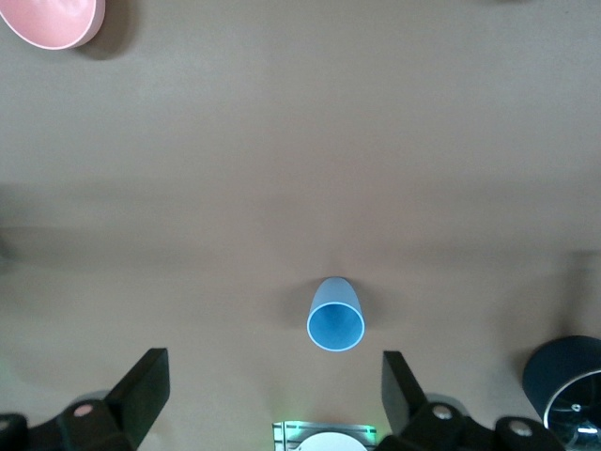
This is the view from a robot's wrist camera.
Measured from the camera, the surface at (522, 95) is 477 millimetres away.
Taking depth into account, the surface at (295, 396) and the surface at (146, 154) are 492 millimetres apart.
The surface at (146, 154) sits 548 millimetres from the camera.
